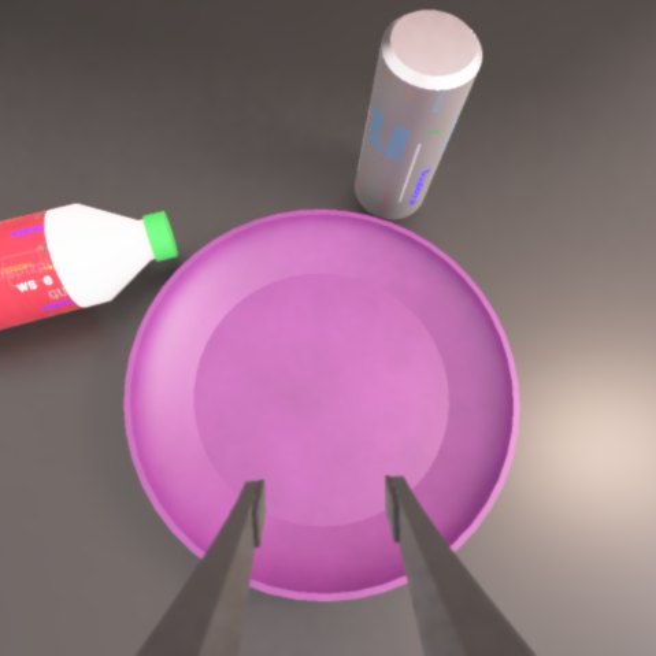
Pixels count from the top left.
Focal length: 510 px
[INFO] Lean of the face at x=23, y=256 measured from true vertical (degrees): 73
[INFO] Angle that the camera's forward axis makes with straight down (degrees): 19
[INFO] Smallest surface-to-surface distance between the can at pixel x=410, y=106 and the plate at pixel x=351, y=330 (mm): 17
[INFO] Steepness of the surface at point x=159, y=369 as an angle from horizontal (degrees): 35
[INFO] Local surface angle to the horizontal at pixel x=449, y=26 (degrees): 0
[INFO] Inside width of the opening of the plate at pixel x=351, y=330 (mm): 232
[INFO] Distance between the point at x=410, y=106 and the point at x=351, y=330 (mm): 145
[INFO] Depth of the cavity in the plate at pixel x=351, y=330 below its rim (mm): 26
